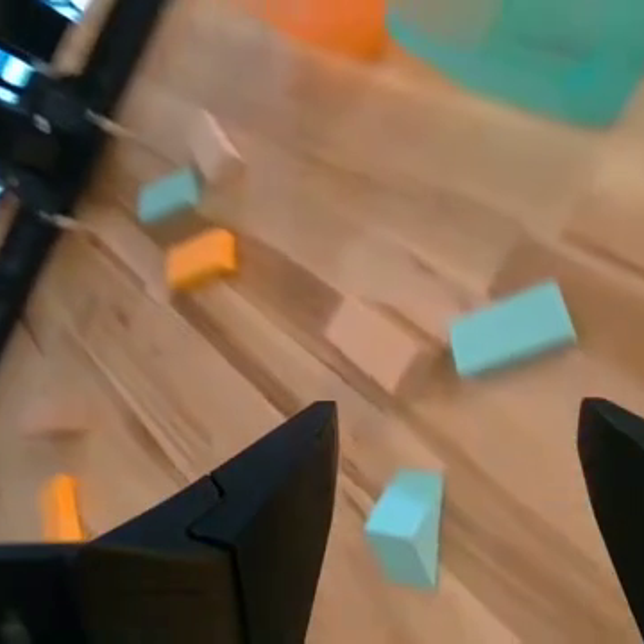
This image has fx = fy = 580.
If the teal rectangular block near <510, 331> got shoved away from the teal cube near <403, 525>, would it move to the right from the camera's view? yes
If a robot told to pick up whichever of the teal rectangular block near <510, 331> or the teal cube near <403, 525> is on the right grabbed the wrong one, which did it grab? the teal cube
